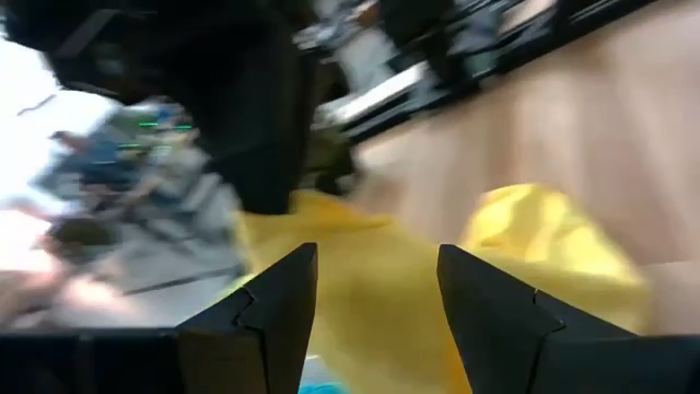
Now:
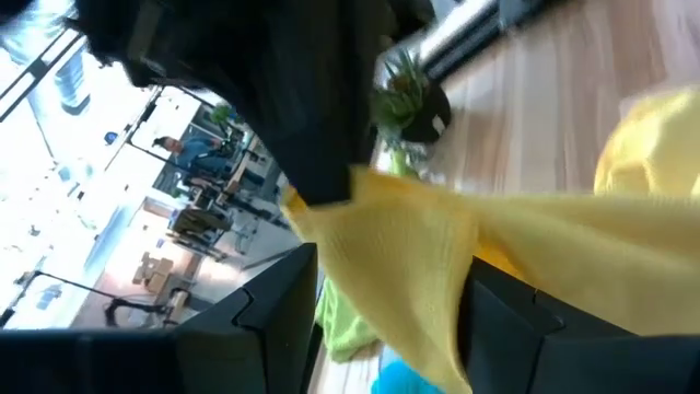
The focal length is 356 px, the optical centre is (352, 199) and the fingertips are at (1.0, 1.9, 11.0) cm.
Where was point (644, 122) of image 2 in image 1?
[498, 209]
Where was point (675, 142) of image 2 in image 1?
[521, 225]
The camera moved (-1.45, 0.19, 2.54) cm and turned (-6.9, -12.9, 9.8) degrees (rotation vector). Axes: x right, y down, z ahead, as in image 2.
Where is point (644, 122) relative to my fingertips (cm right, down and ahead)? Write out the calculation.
Match in image 1: (498, 209)
Lens distortion: too large to triangulate
Depth by eye ≈ 25.5 cm
Right of the camera ≈ 21.3 cm
Down from the camera ≈ -5.7 cm
From the fingertips = (right, down, depth) − fingertips = (21.3, -5.7, 25.5) − (1.0, 1.9, 11.0) = (20.3, -7.6, 14.5) cm
If I closed now, would that point be between the fingertips? no
